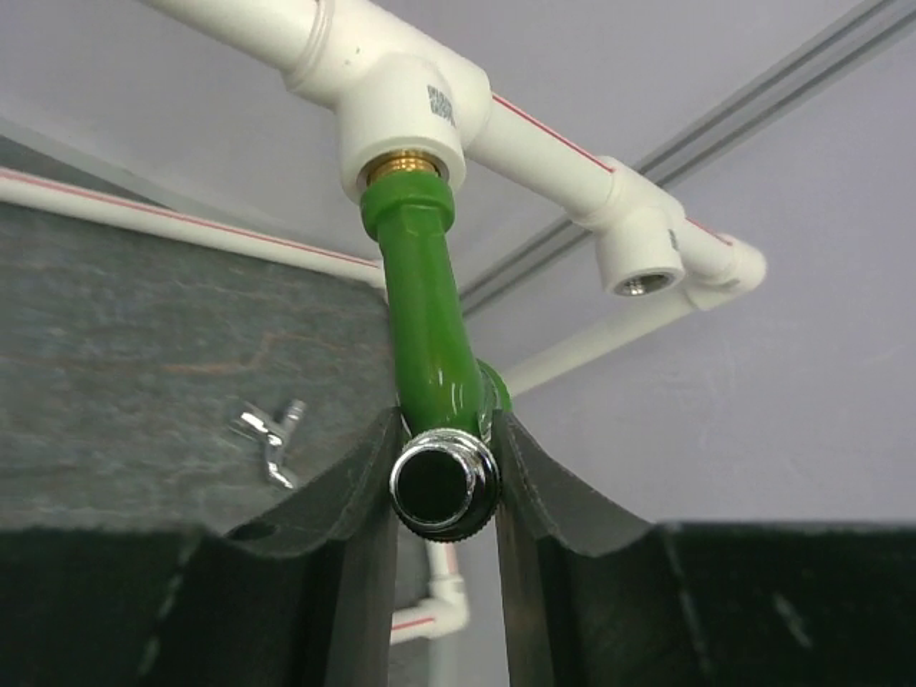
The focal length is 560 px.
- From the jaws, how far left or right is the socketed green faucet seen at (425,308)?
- left: 0.6 cm
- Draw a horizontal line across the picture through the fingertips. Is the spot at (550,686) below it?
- yes
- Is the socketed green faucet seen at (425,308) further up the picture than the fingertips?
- yes
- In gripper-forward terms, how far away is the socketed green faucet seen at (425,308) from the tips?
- roughly 2.1 cm
